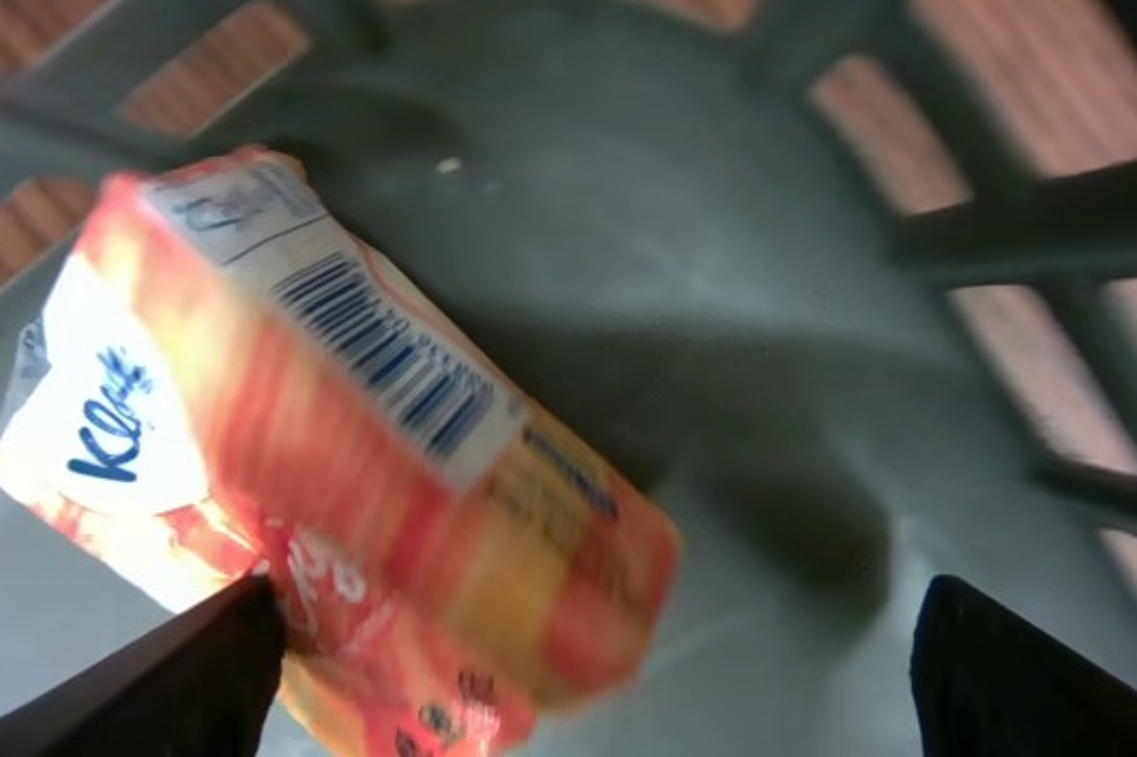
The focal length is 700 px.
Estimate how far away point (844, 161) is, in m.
0.097
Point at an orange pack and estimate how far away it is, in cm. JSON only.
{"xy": [269, 425], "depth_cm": 8.0}
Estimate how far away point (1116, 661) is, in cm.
10.5
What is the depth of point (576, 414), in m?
0.109
